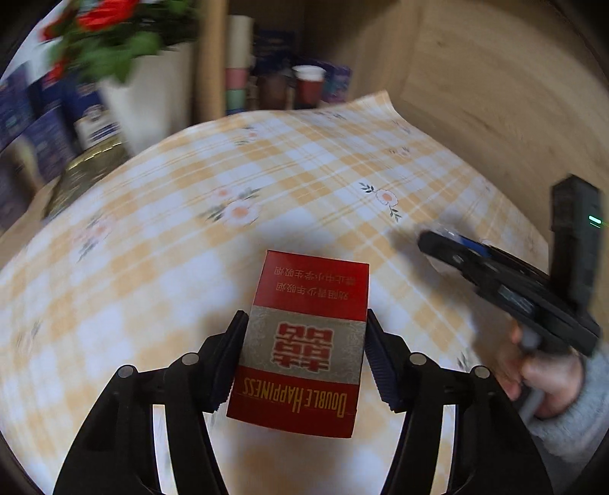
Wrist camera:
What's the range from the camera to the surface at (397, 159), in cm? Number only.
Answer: 33.1
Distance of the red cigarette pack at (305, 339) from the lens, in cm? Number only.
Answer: 9.3
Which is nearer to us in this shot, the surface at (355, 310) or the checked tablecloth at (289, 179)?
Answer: surface at (355, 310)
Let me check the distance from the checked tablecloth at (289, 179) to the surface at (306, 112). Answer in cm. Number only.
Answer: 22.4
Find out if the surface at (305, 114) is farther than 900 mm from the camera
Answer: no
